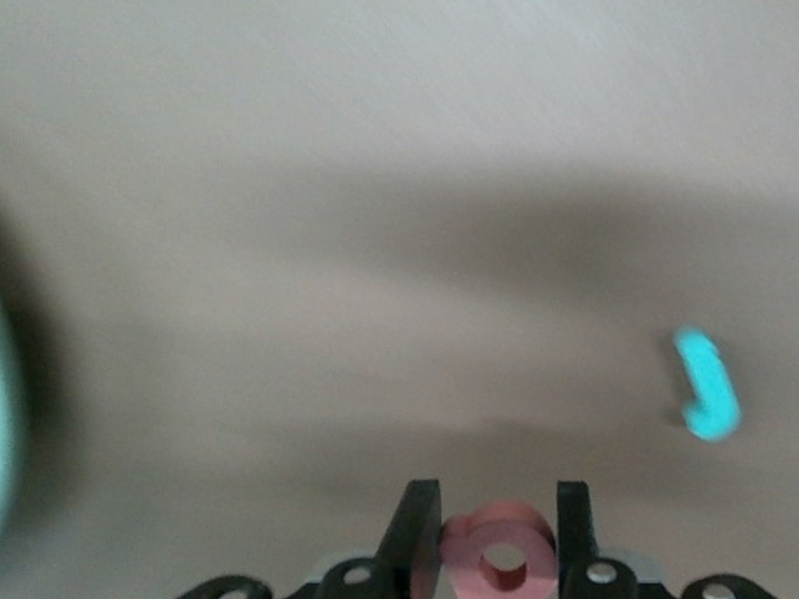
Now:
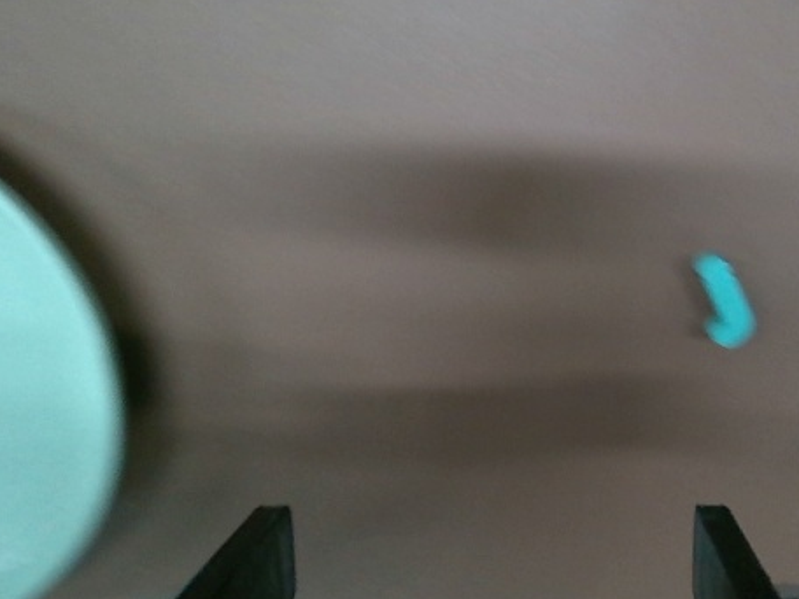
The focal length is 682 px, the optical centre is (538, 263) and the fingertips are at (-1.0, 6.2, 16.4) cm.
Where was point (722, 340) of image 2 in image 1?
[701, 431]
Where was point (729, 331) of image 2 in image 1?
[710, 421]
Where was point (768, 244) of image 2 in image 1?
[763, 326]
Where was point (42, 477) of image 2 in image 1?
out of view
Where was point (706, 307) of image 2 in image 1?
[686, 391]
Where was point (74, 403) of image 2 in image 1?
out of view
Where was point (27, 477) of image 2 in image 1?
out of view
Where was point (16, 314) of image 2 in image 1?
out of view
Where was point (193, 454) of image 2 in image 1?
[95, 484]
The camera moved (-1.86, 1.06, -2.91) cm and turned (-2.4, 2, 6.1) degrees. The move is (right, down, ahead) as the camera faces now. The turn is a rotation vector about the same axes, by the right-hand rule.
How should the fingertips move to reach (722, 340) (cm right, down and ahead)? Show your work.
In image 1: (701, 431)
Lens distortion: small
Without the rotation = (701, 431) rotated by (2.4, -2, -6.1) degrees = (690, 383)
Disparity in y = 383 − 340 = 43 px
Pixels from centre = 383 − 263 = 120 px
Depth = (focal length × move down − pixels from centre × move ahead) / disparity = (682 × 1.06 − 120 × (-2.91)) / 43 = (722.92 − (-349.2)) / 43 = 1072.12 / 43 = 24.9 cm
Right of the camera = (x − centre x) × depth / focal length = (722 − 538) × 24.9 / 682 = 6.7 cm
Down from the camera = (y − centre y) × depth / focal length = (340 − 263) × 24.9 / 682 = 2.8 cm
From the fingertips = (right, down, depth) − fingertips = (6.7, 2.8, 24.9) − (-1.0, 6.2, 16.4) = (7.7, -3.4, 8.5) cm
Is that point where the fingertips would close? no
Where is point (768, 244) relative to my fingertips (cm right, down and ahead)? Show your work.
In image 1: (763, 326)
Lens distortion: small
Without the rotation = (763, 326) rotated by (2.4, -2, -6.1) degrees = (740, 274)
Disparity in y = 274 − 244 = 30 px
Pixels from centre = 274 − 263 = 11 px
Depth = (focal length × move down − pixels from centre × move ahead) / disparity = (682 × 1.06 − 11 × (-2.91)) / 30 = (722.92 − (-32.01)) / 30 = 754.93 / 30 = 25.2 cm
Right of the camera = (x − centre x) × depth / focal length = (768 − 538) × 25.2 / 682 = 8.5 cm
Down from the camera = (y − centre y) × depth / focal length = (244 − 263) × 25.2 / 682 = -0.7 cm
From the fingertips = (right, down, depth) − fingertips = (8.5, -0.7, 25.2) − (-1.0, 6.2, 16.4) = (9.5, -6.9, 8.8) cm
Is that point where the fingertips would close? no
